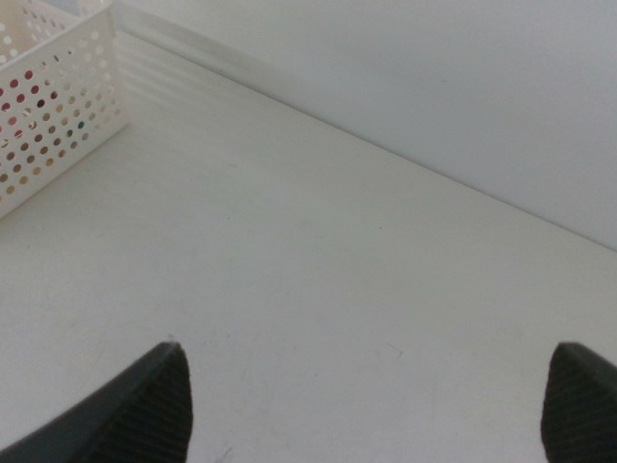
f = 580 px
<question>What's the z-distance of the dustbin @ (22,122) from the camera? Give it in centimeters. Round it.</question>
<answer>54 cm.</answer>
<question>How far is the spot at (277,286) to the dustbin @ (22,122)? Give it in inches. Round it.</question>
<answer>11 in.</answer>
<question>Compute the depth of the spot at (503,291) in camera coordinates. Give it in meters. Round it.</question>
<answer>0.53 m.</answer>
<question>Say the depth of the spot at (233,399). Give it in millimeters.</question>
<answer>458 mm.</answer>
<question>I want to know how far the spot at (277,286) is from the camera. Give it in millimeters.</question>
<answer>530 mm.</answer>
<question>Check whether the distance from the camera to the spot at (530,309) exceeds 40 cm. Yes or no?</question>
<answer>Yes.</answer>
